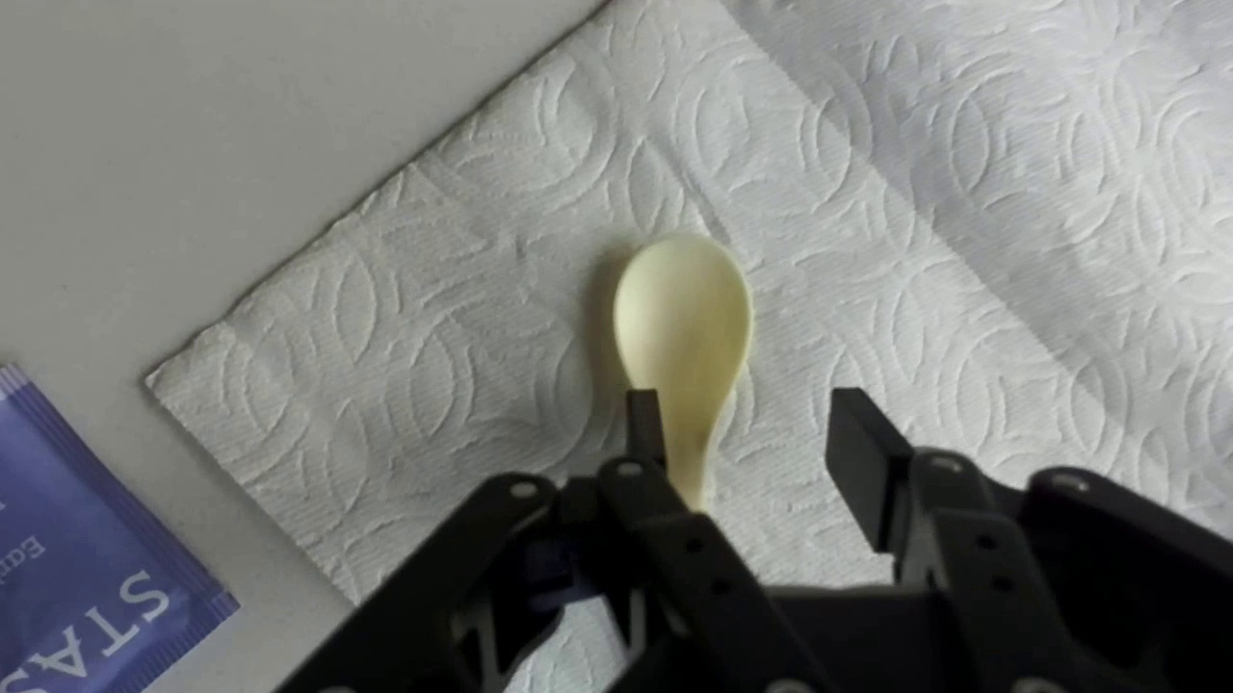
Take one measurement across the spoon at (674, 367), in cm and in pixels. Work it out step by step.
Actual span ≈ 3.2 cm
Opposite edges: (616, 353), (736, 383)
Span in pixels = sqrt((736 - 616)^2 + (383 - 353)^2) = 124 px
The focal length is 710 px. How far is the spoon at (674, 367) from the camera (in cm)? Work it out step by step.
Depth = focal length * actual span / span in pixels = 710 * 3.2 / 124 = 18.3 cm
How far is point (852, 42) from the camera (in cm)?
20.5
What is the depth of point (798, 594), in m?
0.097
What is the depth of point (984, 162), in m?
0.207
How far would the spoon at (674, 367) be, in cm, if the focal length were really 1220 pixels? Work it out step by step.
Depth = focal length * actual span / span in pixels = 1220 * 3.2 / 124 = 31.5 cm
